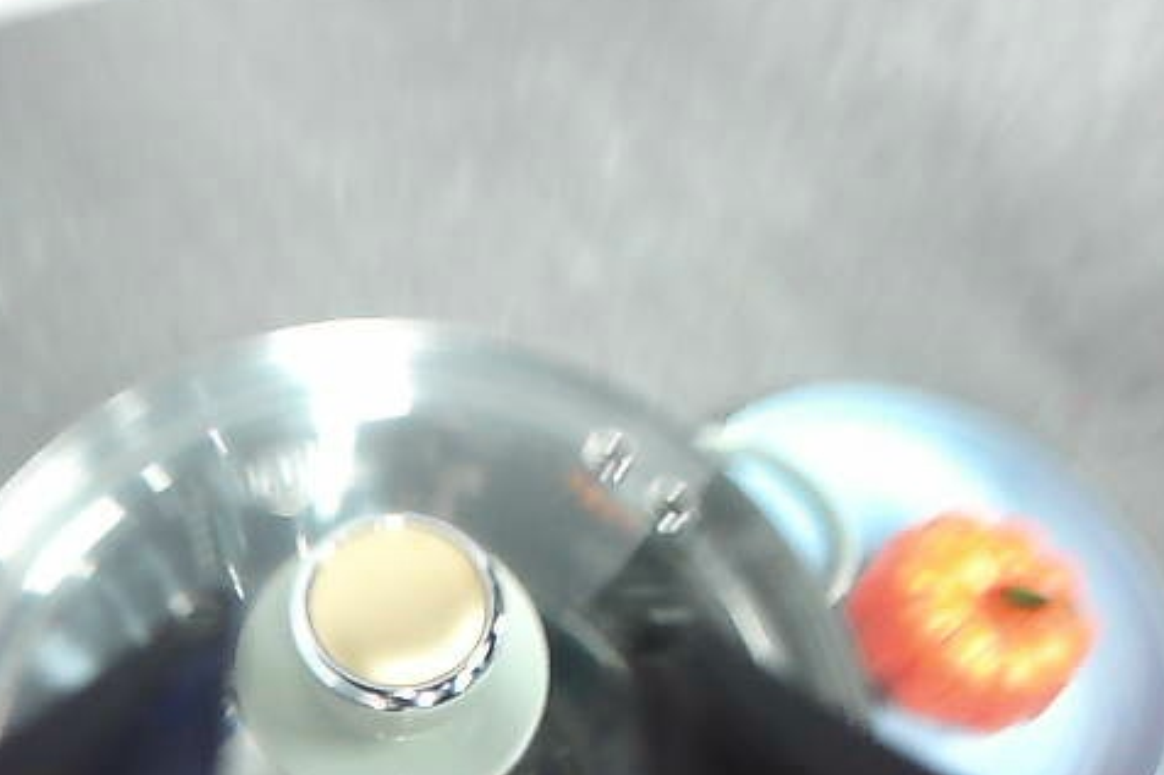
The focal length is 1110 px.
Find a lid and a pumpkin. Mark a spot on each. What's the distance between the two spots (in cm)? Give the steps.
Lid: pixel (123, 517), depth ≈ 33.0 cm
Pumpkin: pixel (969, 622), depth ≈ 40.4 cm
Offset across the image ≈ 29.0 cm
Depth offset = 40.4 − 33.0 = 7.4 cm
Distance = √(offset across the image² + depth offset²) = √(29.0² + 7.4²) = 29.9 cm
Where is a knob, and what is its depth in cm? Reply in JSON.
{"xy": [394, 651], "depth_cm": 22.8}
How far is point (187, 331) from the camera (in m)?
0.545
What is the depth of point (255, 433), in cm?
34.4
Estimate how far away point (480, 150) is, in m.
0.643
